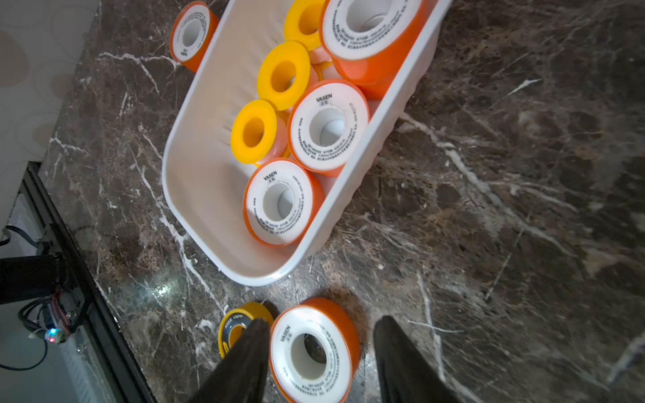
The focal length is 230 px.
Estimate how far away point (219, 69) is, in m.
0.20
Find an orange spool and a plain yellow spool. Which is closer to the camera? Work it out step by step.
Orange spool: pixel (196, 23), depth ≈ 27.5 cm
Plain yellow spool: pixel (285, 69), depth ≈ 20.9 cm
Comparison: 20.9 < 27.5
Answer: plain yellow spool
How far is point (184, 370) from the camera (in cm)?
25.7
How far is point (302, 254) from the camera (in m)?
0.14
